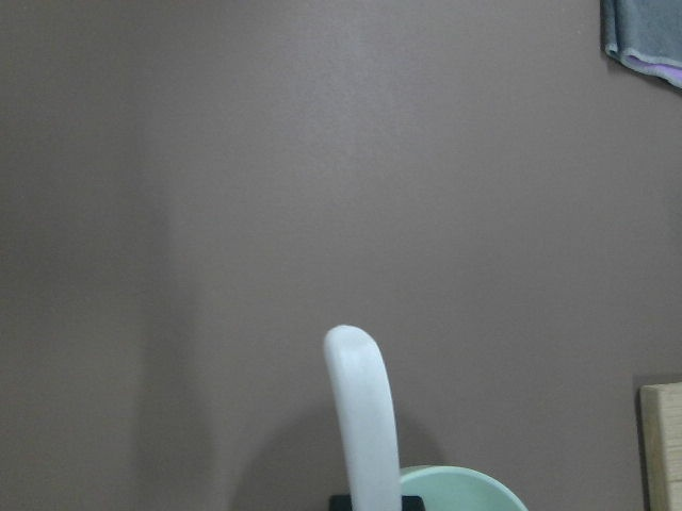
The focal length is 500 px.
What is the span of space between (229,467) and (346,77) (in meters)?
0.243

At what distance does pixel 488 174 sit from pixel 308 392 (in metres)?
0.195

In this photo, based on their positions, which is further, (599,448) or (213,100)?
(599,448)

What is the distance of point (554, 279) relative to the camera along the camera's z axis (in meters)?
0.356

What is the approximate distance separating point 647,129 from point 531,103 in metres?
0.122

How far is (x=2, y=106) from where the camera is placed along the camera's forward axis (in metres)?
0.249

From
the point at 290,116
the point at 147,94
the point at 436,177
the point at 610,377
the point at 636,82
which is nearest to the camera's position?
the point at 147,94

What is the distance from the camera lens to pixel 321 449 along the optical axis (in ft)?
0.913

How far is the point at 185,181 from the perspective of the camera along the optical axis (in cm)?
27.5

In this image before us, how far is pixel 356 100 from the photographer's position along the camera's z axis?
1.052 feet

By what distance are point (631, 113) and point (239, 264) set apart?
0.349 metres

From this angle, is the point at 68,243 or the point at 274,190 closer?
the point at 68,243

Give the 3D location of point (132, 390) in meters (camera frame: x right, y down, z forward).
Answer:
(-0.105, 0.067, 0.250)

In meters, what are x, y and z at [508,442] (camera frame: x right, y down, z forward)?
(0.109, 0.119, 0.322)

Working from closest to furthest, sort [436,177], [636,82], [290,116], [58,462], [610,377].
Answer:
[58,462]
[290,116]
[436,177]
[610,377]
[636,82]

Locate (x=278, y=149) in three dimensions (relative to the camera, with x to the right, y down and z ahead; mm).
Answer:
(-38, -65, 297)

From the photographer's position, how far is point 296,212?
0.295m

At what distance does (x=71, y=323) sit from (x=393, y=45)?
0.261 metres

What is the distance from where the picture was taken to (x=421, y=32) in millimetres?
347

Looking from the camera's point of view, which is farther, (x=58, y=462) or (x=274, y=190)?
(x=274, y=190)

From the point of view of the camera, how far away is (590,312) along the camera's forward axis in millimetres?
363

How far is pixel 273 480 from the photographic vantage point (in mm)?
267

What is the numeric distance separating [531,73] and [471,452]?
0.278m
